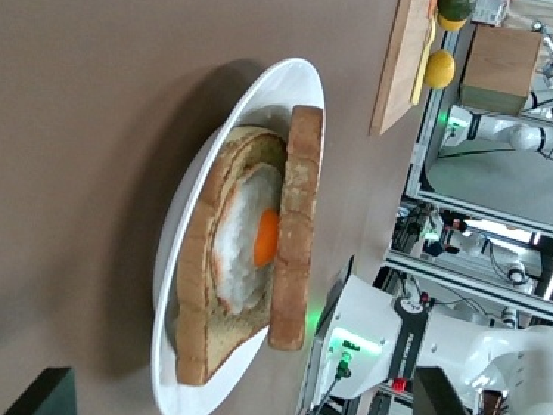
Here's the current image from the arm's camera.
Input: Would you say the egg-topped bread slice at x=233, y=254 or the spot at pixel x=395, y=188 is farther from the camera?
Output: spot at pixel x=395, y=188
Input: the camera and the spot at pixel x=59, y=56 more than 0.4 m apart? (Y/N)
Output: N
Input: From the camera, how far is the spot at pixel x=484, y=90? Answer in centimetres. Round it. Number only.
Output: 287
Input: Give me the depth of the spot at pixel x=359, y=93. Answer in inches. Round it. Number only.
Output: 26
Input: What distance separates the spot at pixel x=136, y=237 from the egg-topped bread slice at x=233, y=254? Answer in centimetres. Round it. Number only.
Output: 6
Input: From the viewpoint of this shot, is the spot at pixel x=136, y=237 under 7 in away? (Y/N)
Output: N
